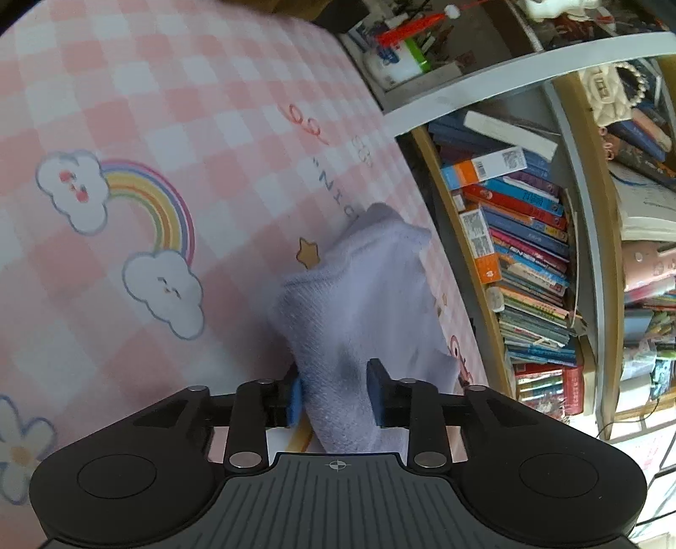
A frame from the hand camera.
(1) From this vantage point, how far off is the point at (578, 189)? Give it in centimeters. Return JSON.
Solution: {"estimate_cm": 46.5}
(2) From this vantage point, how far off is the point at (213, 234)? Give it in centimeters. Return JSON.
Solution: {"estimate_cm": 14.6}
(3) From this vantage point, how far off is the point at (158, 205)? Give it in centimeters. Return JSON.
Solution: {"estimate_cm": 12.2}
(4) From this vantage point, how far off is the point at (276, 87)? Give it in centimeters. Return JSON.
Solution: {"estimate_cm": 21.7}
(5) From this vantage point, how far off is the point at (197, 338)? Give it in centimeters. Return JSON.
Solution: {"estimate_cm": 12.7}
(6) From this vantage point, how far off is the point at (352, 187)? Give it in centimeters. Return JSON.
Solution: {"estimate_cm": 28.3}
